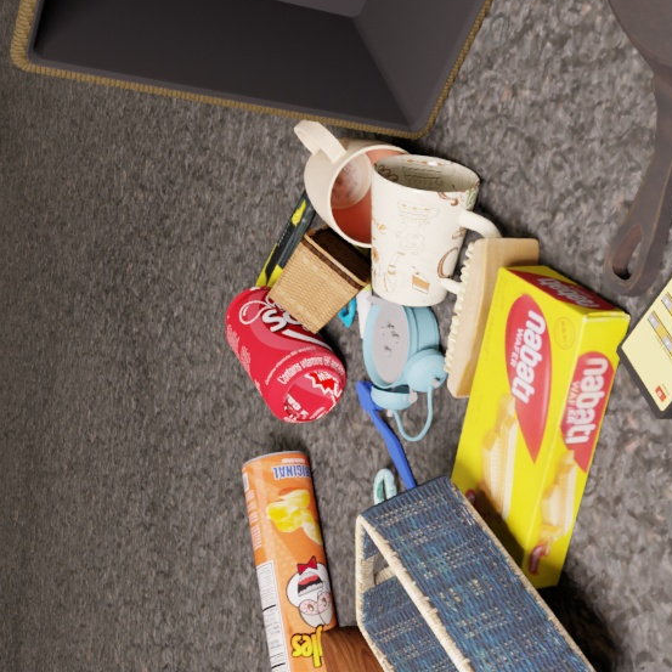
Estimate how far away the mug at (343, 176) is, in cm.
91.4
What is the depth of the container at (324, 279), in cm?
90.8
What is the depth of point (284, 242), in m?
1.08
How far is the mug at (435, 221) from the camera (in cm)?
83.8
